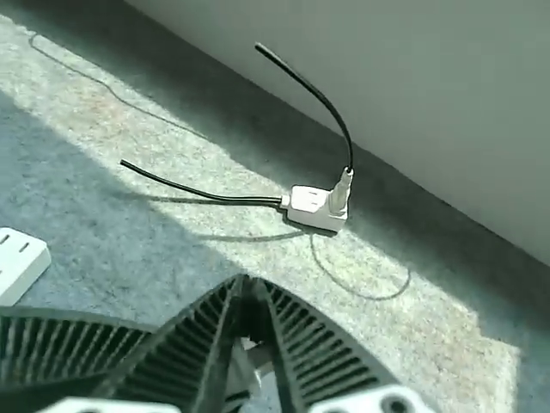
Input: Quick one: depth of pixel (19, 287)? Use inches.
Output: approx. 8.4 in
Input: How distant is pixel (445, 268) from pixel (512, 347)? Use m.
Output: approx. 0.077 m
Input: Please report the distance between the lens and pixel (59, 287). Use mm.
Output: approx. 226 mm
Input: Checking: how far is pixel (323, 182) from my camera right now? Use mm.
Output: approx. 357 mm
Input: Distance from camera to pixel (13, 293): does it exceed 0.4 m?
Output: no
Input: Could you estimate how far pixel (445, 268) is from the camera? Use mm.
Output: approx. 338 mm
